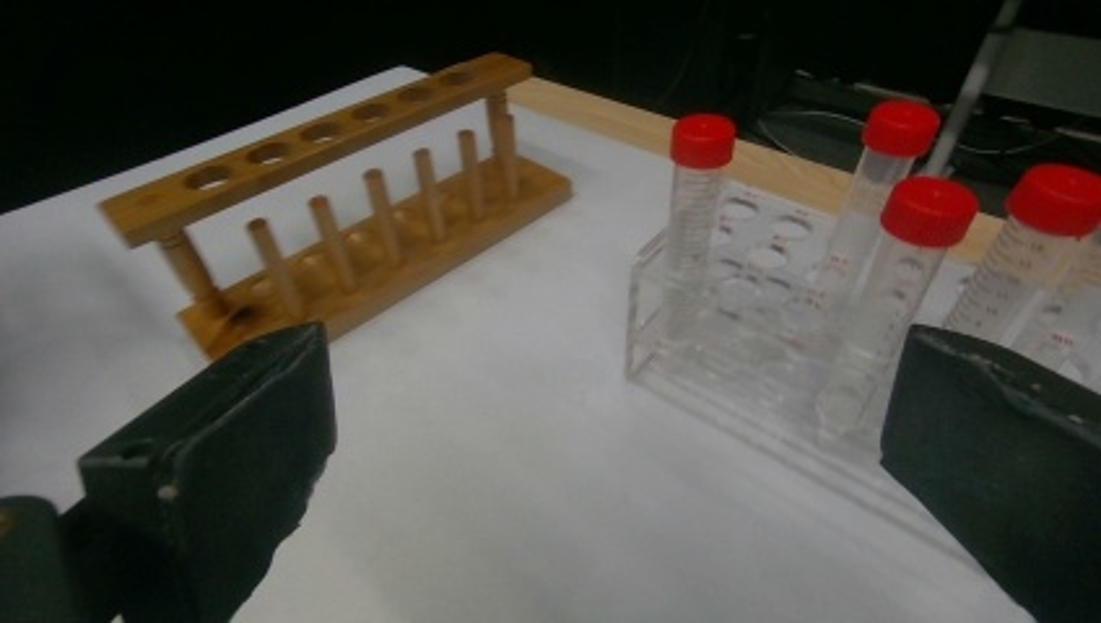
Could you tell me whether the red cap located at (702, 149) would fit into a gap 4 cm wide? Write 1 for yes and 0 for no. Answer: 1
